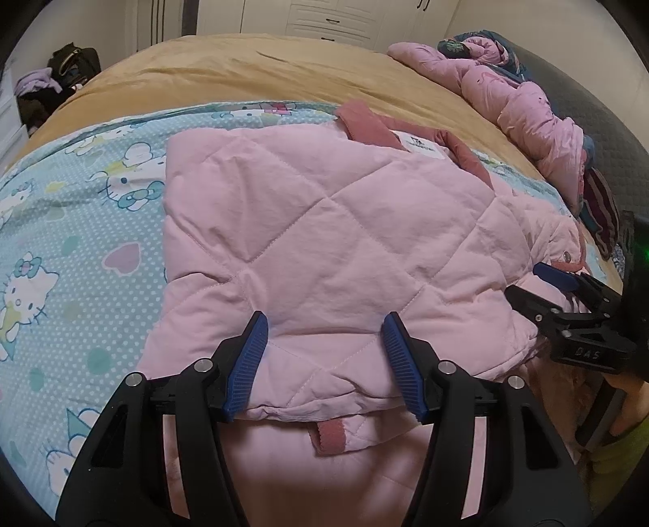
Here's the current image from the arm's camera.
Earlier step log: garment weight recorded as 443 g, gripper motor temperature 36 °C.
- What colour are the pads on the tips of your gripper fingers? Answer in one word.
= Blue
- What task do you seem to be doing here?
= Folding a jacket
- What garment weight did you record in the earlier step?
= 443 g
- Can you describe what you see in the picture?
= A pink quilted garment lies partly folded on a bed with a light blue cartoon-cat cover, with black grippers over it and more clothing in the background.
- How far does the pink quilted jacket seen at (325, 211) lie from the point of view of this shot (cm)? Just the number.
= 12.9
